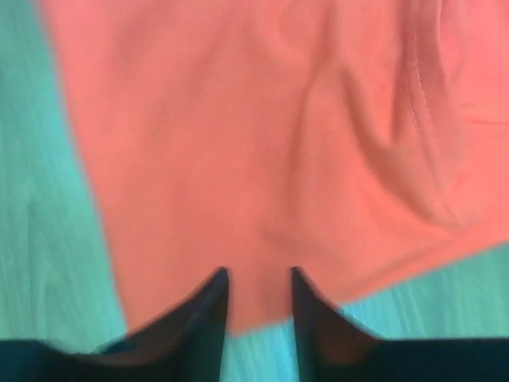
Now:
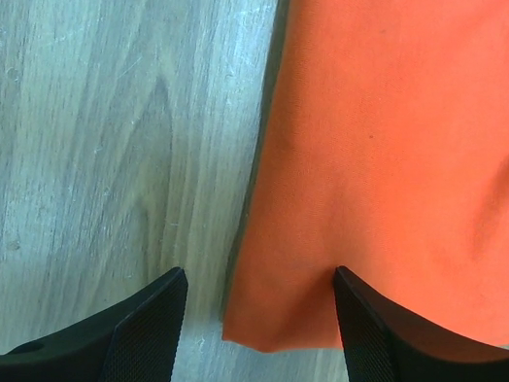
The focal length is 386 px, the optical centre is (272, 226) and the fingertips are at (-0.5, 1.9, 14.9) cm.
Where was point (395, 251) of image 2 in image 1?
[230, 242]
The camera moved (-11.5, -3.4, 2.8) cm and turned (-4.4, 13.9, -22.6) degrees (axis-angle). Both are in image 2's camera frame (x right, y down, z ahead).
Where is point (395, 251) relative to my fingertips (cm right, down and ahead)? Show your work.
Match in image 1: (230, 242)
Lens distortion: small
Corrected for the turn = (230, 242) rotated by (4.4, -13.9, 22.6) degrees = (136, 176)
Shift in x = 136 - 395 = -259 px
Pixels from centre = 136 - 272 = -136 px
Depth = (focal length × move right - pixels from centre × move ahead) / shift = (386 × (-11.5) - (-136) × 2.8) / (-259) = (-4439 - (-380.8)) / (-259) = -4058.2 / (-259) = 15.7 cm
Right of the camera = (x - centre x) × depth / focal length = (395 - 272) × 15.7 / 386 = 5.0 cm
Down from the camera = (y - centre y) × depth / focal length = (251 - 226) × 15.7 / 386 = 1.0 cm
From the fingertips = (right, down, depth) - fingertips = (5.0, 1.0, 15.7) - (-0.5, 1.9, 14.9) = (5.5, -0.9, 0.8) cm
Would closing now pinch that exact spot? no
